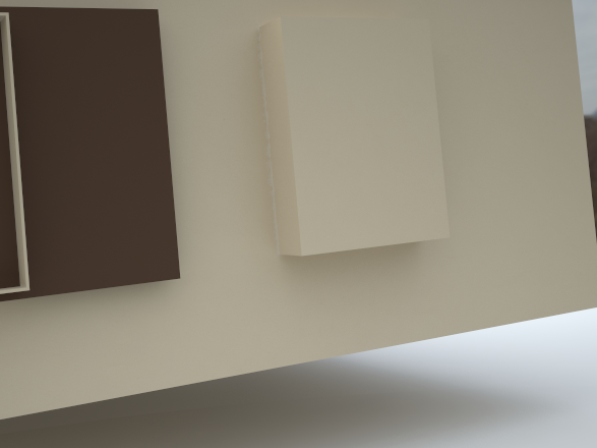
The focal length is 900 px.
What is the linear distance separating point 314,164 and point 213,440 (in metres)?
2.48

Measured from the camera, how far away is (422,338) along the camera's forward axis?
5.84m

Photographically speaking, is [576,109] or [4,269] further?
[576,109]

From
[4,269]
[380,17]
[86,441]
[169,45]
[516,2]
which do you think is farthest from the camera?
[86,441]

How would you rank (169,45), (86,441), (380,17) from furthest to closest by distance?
(86,441)
(380,17)
(169,45)

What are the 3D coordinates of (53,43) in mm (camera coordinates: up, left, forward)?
(931, 1266, 4545)

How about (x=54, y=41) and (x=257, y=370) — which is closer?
(x=54, y=41)

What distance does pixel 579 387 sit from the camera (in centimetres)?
733

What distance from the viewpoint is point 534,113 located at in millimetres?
6353

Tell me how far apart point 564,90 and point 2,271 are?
414 cm

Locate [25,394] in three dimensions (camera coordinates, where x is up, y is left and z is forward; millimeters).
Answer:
(-866, 1388, 4597)

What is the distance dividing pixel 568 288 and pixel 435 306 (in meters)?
1.17

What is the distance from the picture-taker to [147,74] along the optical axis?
4799mm

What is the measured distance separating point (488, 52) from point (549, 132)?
75 centimetres

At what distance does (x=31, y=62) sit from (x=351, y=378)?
15.7ft

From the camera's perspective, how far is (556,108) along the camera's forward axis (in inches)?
254

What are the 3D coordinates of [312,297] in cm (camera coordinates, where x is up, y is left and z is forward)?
(-44, -8, 544)

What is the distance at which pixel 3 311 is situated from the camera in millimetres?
4545

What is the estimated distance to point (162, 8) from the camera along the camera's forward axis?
498 centimetres

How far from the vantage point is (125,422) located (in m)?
7.33

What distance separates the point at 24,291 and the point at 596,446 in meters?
3.61

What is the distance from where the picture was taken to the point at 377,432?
6.47 meters
